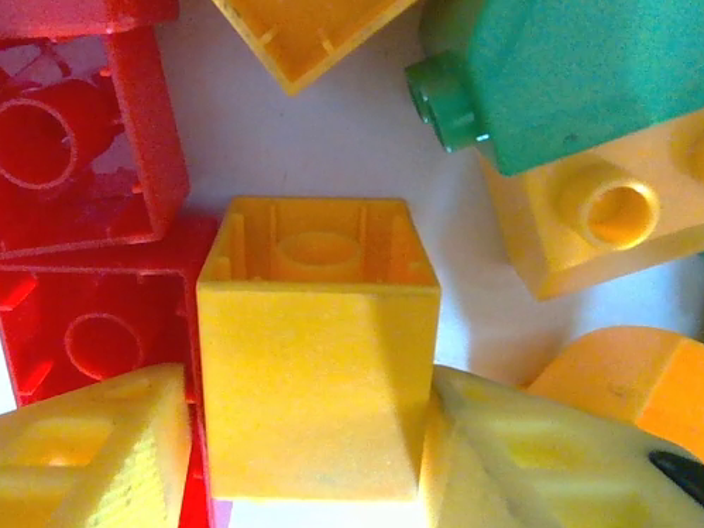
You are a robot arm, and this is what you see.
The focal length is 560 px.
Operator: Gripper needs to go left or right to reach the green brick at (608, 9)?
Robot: right
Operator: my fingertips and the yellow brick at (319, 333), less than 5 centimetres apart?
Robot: yes
